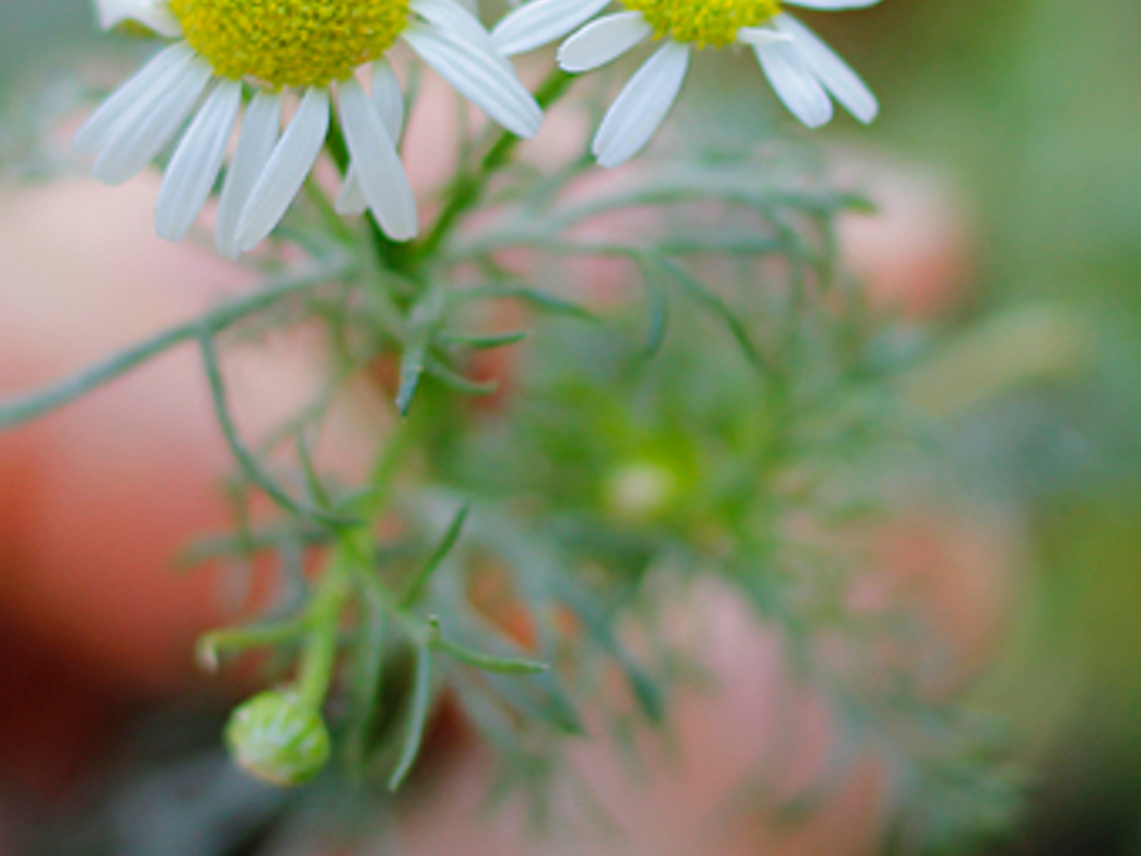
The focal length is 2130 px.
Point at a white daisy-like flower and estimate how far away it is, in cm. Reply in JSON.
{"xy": [290, 38], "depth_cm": 6.9}
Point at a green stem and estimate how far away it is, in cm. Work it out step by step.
Pixel: (347, 572)
Opposite edges: (303, 693), (401, 424)
Apparent span = √((401 - 303)² + (693 - 424)²) = 286 px
Actual span ≈ 1.0 cm
Distance from the camera = focal length × actual span / apparent span = 2130 × 1.0 / 286 = 7.4 cm
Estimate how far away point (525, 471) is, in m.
0.101
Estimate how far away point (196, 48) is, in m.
0.071
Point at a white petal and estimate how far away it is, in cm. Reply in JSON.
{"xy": [199, 159], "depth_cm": 6.9}
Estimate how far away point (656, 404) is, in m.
0.101
